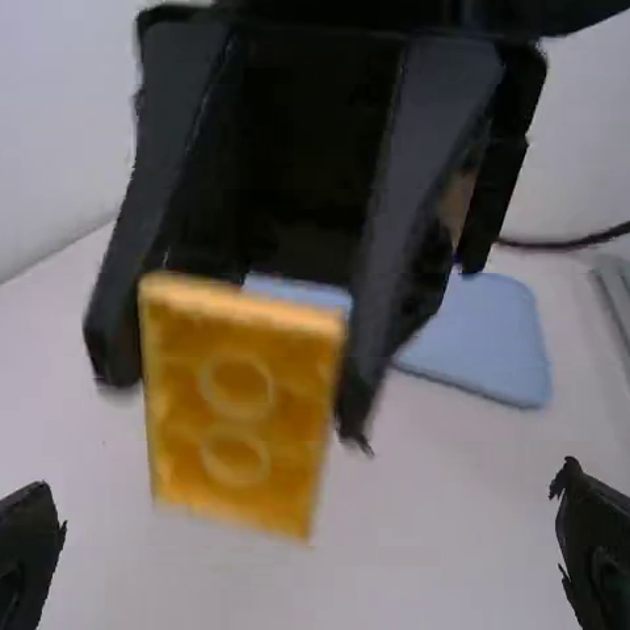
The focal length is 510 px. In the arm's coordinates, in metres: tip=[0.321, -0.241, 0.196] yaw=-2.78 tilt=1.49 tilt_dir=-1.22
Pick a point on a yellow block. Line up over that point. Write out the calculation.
Yellow block: at (239, 414)
Going straight down, the gripper lands at: (307, 506)
Offset right in the image: about -0.013 m
Offset up in the image: about -0.006 m (measured in the arm's xy plane; from this camera angle, the point appears above the landing spot)
Image right, in the arm's axes = (cos(yaw), sin(yaw)) = (cos(-2.78), sin(-2.78)) = (-0.935, -0.354)
Image up, in the arm's axes = (-sin(yaw), cos(yaw)) = (0.354, -0.935)
Move = offset right * image right + offset up * image up = -0.013 * (-0.935, -0.354) + (-0.006) * (0.354, -0.935) = (0.010, 0.010) m
Goal = tip + move = (0.321, -0.241) + (0.010, 0.010) = (0.331, -0.231) m
Distance to move = sqrt(0.010^2 + 0.010^2) = 0.014 m
Lined up already (within 0.02 m)? 0.014 < 0.02, so yes
